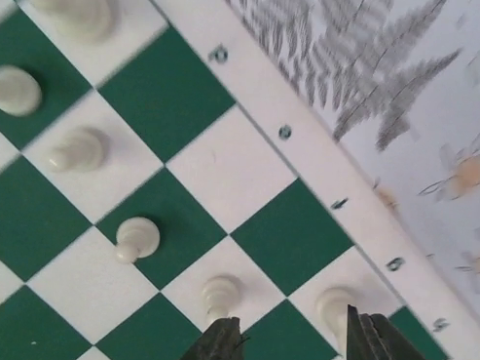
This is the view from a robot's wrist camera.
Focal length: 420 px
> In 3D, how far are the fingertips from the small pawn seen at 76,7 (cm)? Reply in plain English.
From the fingertips, the distance to the small pawn seen at 76,7 comes to 13.5 centimetres.
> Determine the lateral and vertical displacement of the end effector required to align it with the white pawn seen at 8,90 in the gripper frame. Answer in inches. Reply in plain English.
Aligning the claw with the white pawn seen at 8,90 in the gripper's frame takes 3.9 inches to the left and 1.7 inches up.
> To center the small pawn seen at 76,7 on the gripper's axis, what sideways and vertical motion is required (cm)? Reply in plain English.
Aligning the claw with the small pawn seen at 76,7 in the gripper's frame takes 8.1 centimetres to the left and 6.7 centimetres up.
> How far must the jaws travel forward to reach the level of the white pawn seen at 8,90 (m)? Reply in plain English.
In the pointing direction, the distance still to close between the jaws and the white pawn seen at 8,90 is 0.064 metres.
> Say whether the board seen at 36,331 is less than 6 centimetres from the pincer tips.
no
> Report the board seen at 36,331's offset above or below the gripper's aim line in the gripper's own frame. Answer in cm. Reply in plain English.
The up/down move of the end effector in its own frame that lines it up with the board seen at 36,331 is 5.2 centimetres down.
